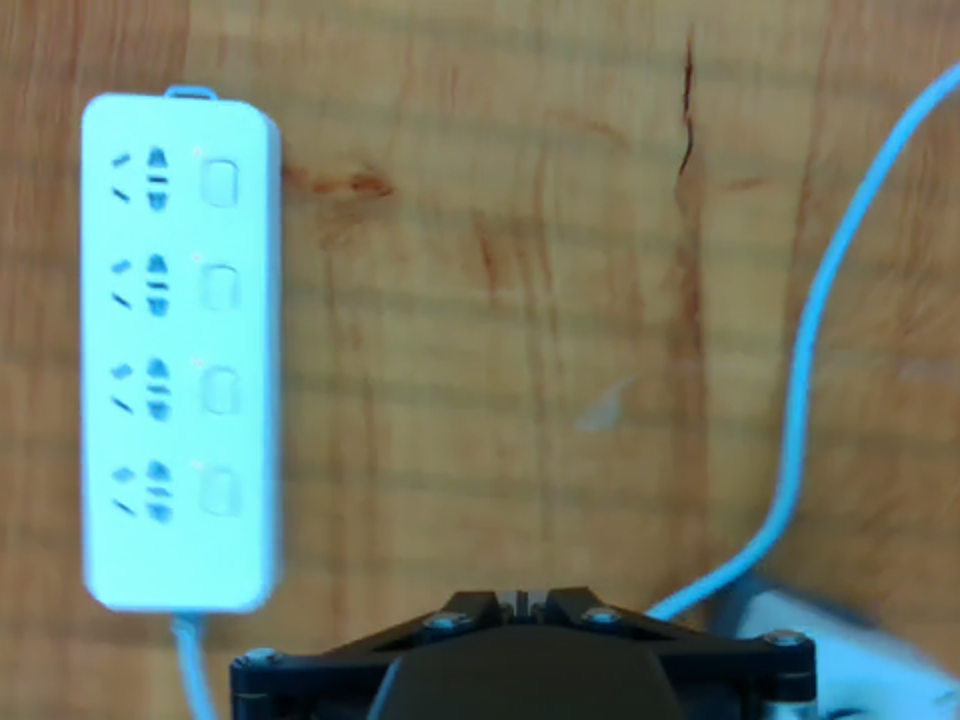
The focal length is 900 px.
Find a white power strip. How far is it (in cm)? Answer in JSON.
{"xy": [183, 149], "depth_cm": 36.4}
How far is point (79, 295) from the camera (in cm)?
39.3
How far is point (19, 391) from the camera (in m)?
0.40
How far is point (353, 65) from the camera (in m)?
0.39
